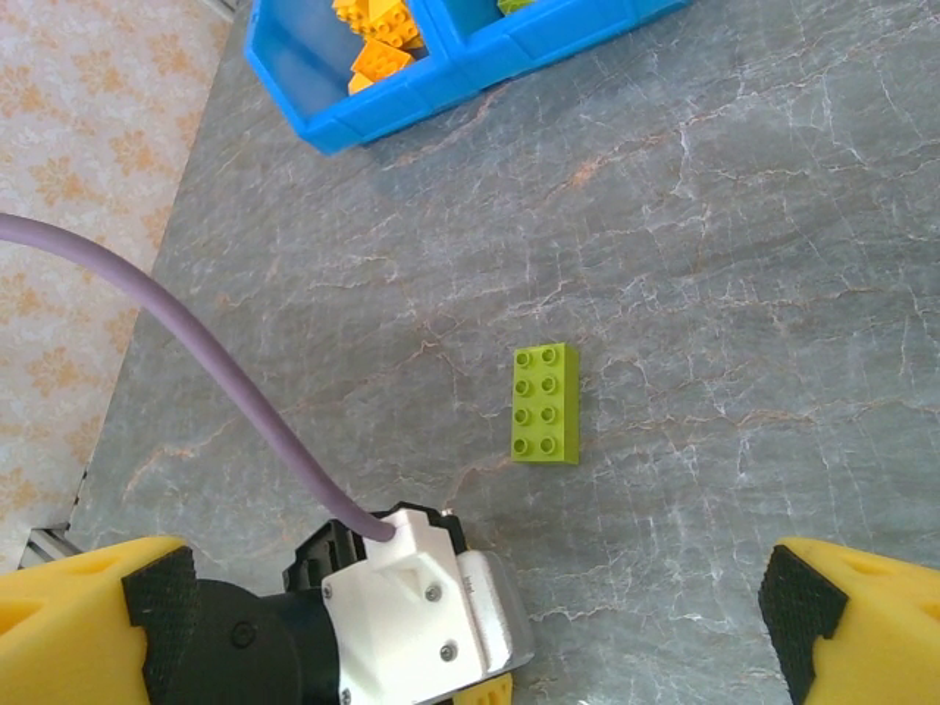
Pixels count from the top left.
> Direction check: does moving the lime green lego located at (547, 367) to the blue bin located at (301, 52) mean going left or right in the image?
Left.
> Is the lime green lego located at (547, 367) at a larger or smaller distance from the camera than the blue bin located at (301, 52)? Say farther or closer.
Closer.
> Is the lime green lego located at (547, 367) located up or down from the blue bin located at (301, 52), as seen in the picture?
Down.
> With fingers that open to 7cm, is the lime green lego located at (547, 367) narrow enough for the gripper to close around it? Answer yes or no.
Yes.
